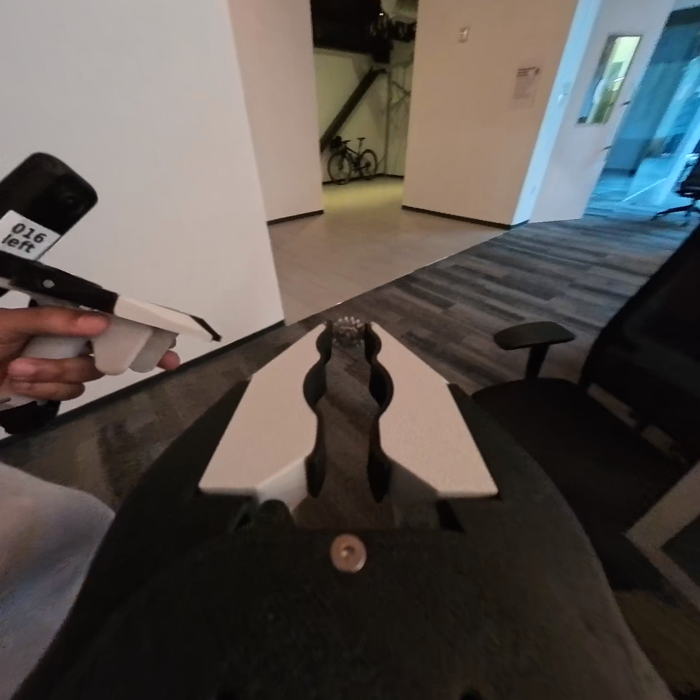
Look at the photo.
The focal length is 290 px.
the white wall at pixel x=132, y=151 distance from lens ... 1.3 m
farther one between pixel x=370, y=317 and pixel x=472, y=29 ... pixel x=472, y=29
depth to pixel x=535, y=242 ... 3.7 m
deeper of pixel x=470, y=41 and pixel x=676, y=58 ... pixel x=676, y=58
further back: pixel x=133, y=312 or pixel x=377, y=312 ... pixel x=377, y=312
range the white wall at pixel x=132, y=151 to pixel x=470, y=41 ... 4.4 m
